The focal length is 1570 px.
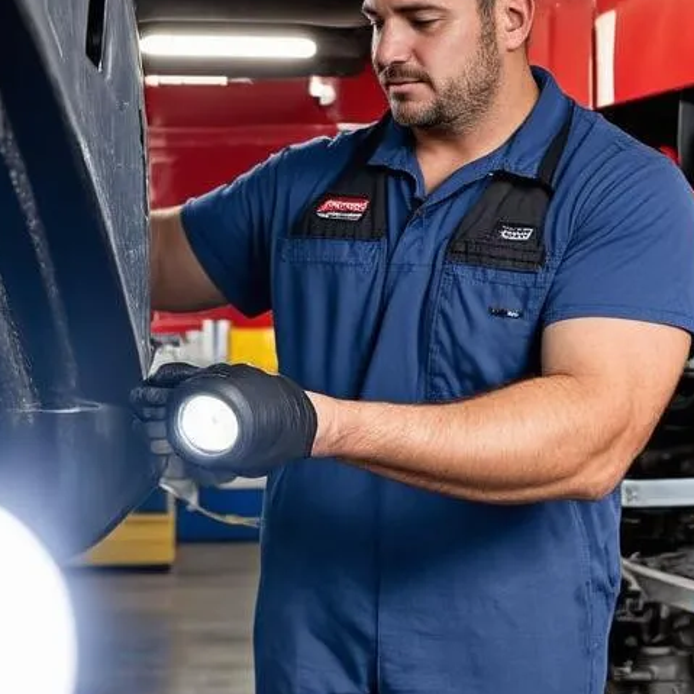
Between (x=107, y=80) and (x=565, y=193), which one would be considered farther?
(x=565, y=193)

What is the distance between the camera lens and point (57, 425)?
0.86m

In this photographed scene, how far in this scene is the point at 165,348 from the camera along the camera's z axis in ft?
13.6

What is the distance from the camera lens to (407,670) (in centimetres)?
187

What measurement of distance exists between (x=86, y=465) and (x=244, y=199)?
1281 millimetres

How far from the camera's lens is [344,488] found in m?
1.93

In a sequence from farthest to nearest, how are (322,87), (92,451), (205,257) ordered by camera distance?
(322,87), (205,257), (92,451)

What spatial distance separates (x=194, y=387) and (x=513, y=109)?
2.81 ft

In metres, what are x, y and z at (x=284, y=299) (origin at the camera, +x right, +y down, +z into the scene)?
(-0.08, -0.06, 2.07)

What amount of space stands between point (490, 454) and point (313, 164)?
65cm

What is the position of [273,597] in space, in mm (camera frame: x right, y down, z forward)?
(-94, 317, 1991)

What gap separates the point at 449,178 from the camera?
6.47 ft

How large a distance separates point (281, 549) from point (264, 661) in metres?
0.14

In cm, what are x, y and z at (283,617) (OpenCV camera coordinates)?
(-8, 34, 197)

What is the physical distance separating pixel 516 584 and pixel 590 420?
262 millimetres

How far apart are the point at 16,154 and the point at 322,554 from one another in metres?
1.21

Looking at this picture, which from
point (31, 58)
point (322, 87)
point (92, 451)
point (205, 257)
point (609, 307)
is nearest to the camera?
point (31, 58)

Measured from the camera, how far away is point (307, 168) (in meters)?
2.14

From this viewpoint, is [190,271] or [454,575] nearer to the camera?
[454,575]

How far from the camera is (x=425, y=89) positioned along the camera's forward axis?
197 centimetres

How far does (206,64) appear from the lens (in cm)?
398

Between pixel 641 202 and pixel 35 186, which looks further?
pixel 641 202

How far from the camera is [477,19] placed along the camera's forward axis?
1.96 metres
